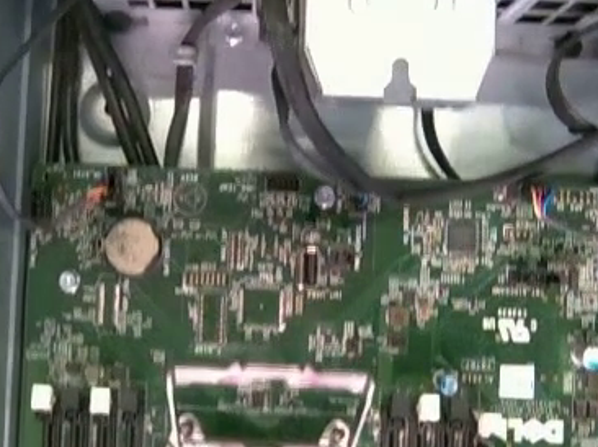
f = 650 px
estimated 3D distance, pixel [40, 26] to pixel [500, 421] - 20.7 centimeters
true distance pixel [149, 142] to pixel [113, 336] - 7.7 centimeters
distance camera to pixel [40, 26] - 21.6 centimeters
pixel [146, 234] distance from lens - 23.3 centimeters
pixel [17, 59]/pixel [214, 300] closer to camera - Pixel [17, 59]
